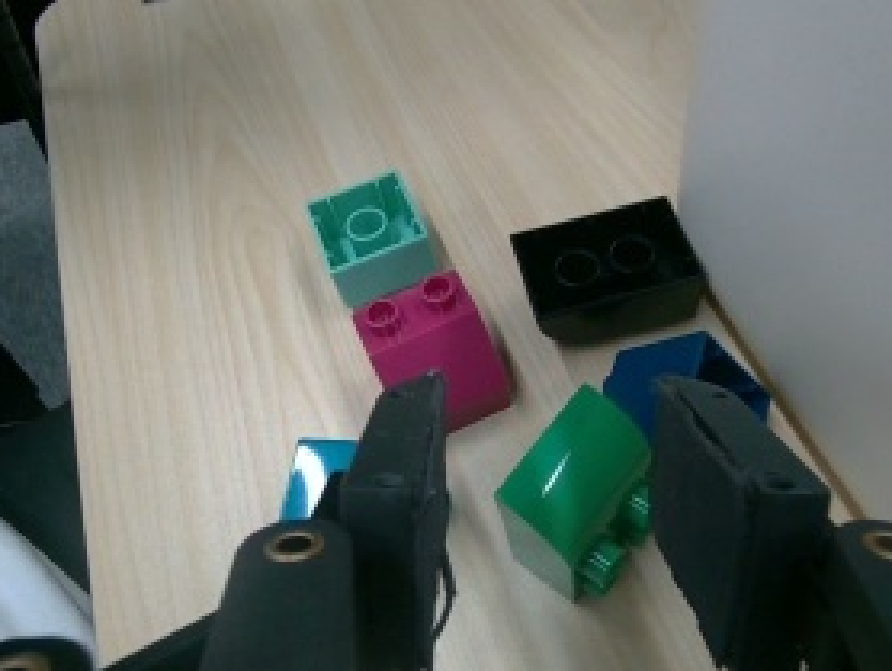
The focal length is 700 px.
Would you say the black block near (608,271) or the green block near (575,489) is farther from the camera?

the black block

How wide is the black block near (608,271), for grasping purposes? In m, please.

0.047 meters

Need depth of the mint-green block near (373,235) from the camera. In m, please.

0.213 meters

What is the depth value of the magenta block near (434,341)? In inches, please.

7.3 inches

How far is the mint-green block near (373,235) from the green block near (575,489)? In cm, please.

11.0 centimeters

